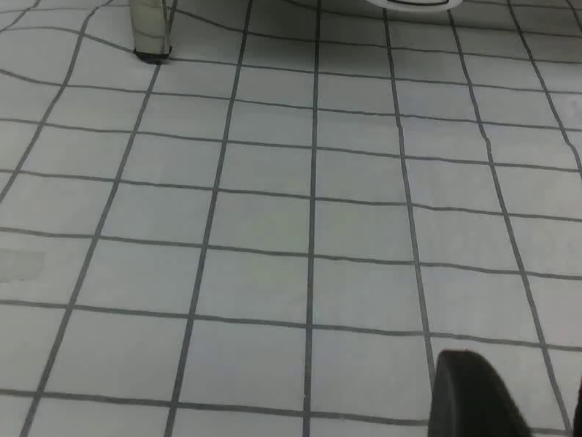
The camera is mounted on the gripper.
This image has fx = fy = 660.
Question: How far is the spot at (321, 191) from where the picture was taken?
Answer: around 33.1 centimetres

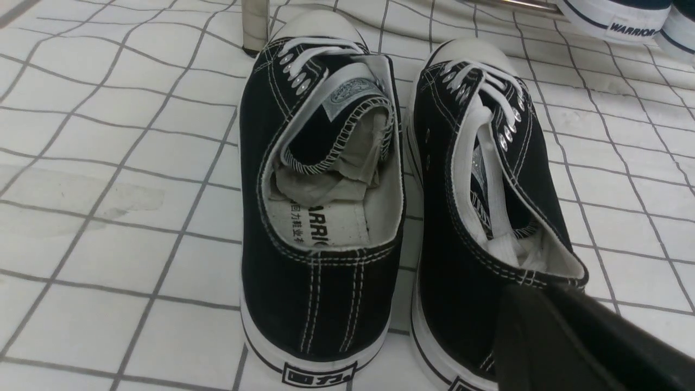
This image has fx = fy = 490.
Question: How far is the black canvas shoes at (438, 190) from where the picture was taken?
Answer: around 23.5 centimetres

